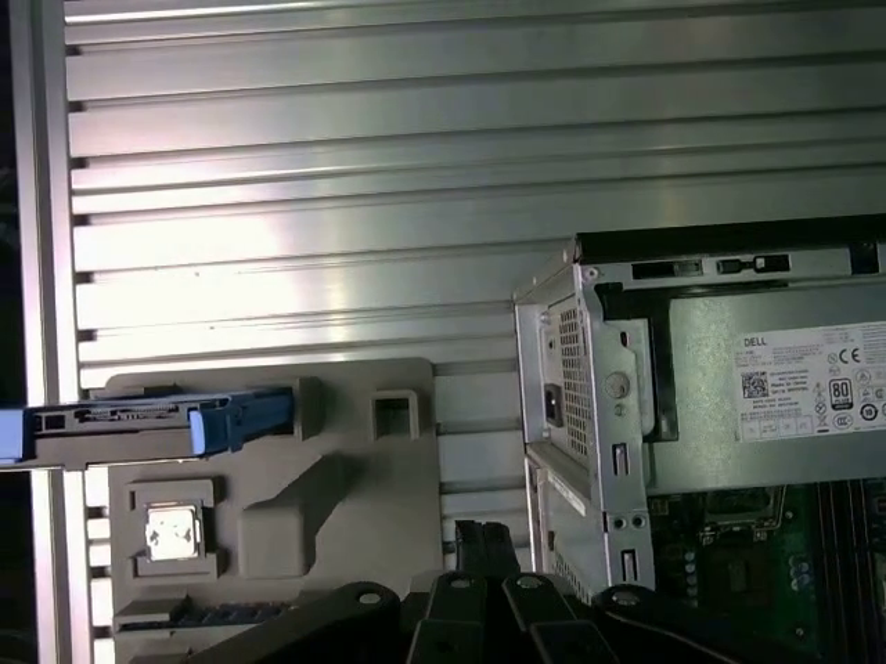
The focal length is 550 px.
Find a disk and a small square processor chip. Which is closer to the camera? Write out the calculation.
Disk: at (132, 417), depth ~ 21.5 cm
Small square processor chip: at (172, 533), depth ~ 34.5 cm
Compare the depths: 21.5 < 34.5
Closer: disk
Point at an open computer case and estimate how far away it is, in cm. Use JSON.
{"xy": [589, 415], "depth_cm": 20.5}
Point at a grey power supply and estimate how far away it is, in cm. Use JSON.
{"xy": [775, 415], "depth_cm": 21.3}
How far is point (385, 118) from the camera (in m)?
0.38
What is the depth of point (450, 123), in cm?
37.7
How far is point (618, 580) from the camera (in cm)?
19.5
